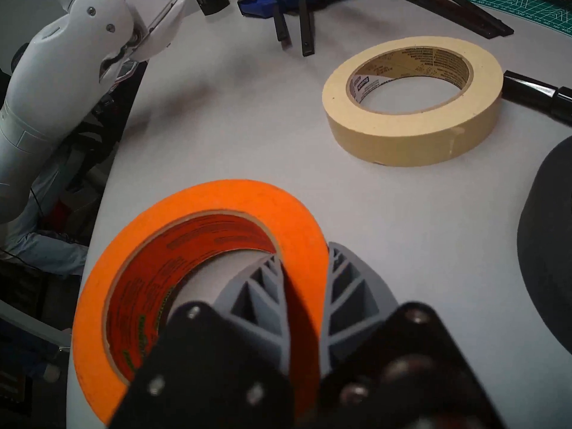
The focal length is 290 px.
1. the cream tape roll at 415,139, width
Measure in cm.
Roughly 10.5 centimeters.
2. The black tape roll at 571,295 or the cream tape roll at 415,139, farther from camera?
It's the cream tape roll.
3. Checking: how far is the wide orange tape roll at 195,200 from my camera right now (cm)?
Around 14.8 centimeters.
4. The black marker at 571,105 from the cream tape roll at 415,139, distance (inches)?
The distance is about 3.7 inches.
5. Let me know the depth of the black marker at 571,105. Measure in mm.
The black marker at 571,105 sits about 139 millimeters away.
